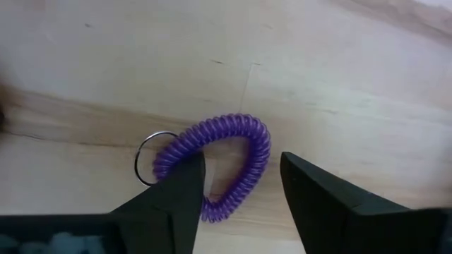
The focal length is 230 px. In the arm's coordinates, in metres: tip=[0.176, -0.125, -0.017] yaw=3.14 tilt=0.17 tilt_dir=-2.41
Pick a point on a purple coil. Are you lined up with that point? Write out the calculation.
Purple coil: pixel (226, 159)
Spot straight below the gripper: (247, 164)
Offset right in the image ≈ -0.010 m
Offset up in the image ≈ 0.005 m
Image right, in the arm's axes = (cos(yaw), sin(yaw)) = (cos(3.14), sin(3.14)) = (-1.000, 0.002)
Image up, in the arm's axes = (-sin(yaw), cos(yaw)) = (-0.002, -1.000)
Move = offset right · image right + offset up · image up = -0.010 · (-1.000, 0.002) + 0.005 · (-0.002, -1.000) = (0.010, -0.005) m
Target = tip + move = (0.176, -0.125) + (0.010, -0.005) = (0.186, -0.130) m
Distance to move = √(0.010² + (-0.005)²) = 0.011 m
Lined up (within 0.02 m)? 0.011 < 0.02, so yes
